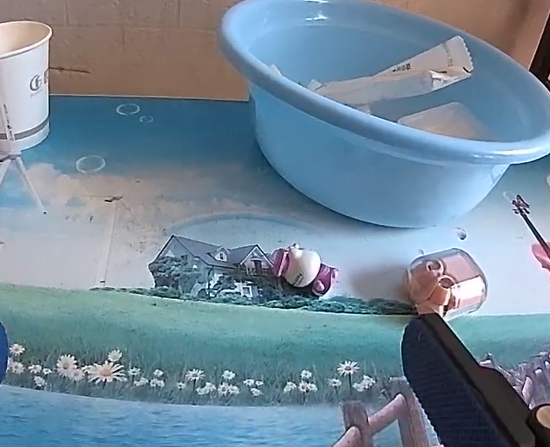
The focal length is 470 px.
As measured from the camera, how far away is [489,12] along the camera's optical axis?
77.3cm

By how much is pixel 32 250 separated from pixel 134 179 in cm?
9.1

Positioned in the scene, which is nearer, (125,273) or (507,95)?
(125,273)

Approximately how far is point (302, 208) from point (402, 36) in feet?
0.708

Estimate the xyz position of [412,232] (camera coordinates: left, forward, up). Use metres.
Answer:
(-0.096, 0.320, -0.007)

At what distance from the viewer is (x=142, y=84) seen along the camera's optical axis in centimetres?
82.3

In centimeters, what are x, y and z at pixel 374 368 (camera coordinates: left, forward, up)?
(-5.3, 23.5, -7.5)

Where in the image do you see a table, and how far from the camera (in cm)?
(51, 427), 18.0 cm

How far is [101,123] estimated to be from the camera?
0.361 m

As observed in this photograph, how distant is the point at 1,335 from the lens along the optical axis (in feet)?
0.317

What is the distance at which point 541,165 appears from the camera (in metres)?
0.431

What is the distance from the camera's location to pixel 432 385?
0.099 metres

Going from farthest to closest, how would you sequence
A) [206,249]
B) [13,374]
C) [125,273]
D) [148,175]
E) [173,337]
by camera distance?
[148,175]
[206,249]
[125,273]
[173,337]
[13,374]

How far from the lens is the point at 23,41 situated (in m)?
0.307

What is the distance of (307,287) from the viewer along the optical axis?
269 millimetres

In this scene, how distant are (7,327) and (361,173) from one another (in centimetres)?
21.3

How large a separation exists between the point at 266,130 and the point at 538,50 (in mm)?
700

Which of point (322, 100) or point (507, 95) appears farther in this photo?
point (507, 95)
